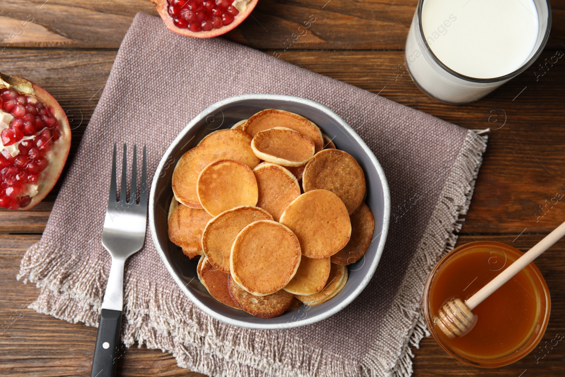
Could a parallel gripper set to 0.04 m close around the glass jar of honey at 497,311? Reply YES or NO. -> NO
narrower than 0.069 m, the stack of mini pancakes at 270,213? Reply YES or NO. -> NO
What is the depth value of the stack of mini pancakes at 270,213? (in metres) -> 0.306 m
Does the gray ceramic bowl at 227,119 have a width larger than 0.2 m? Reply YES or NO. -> NO
